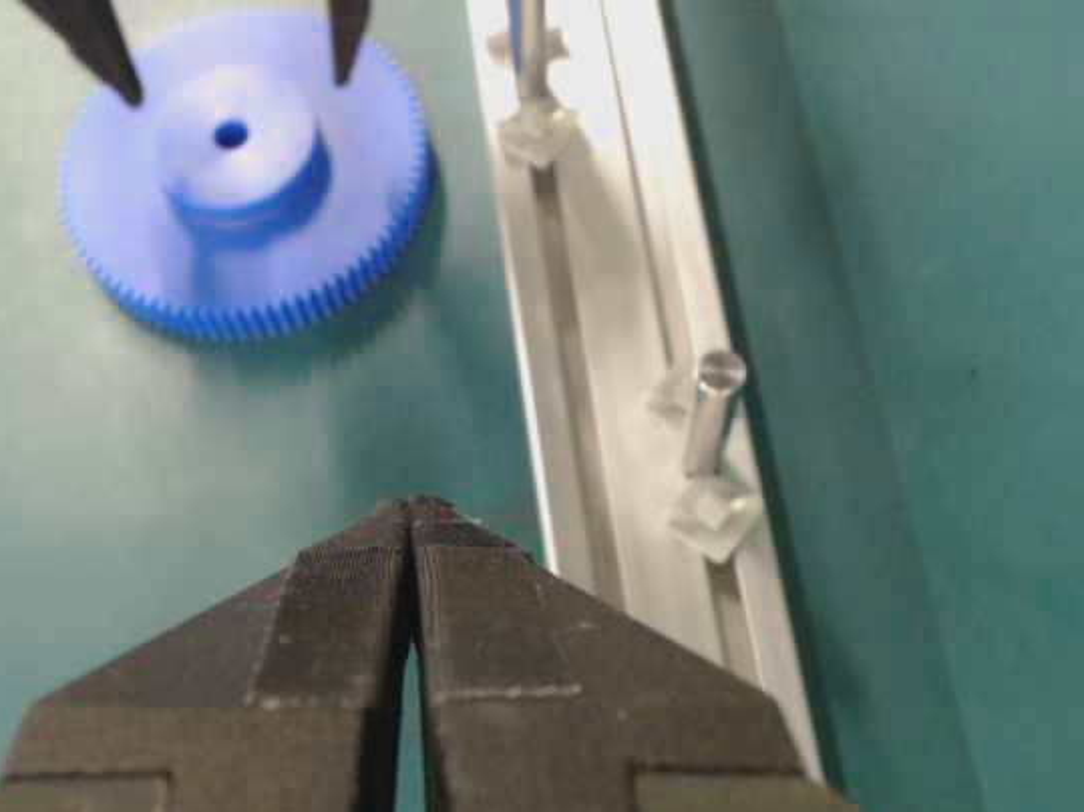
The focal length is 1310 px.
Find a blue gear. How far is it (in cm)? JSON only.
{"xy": [242, 206], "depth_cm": 40.4}
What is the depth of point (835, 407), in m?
0.384
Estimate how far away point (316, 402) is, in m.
0.404
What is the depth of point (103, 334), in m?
0.423
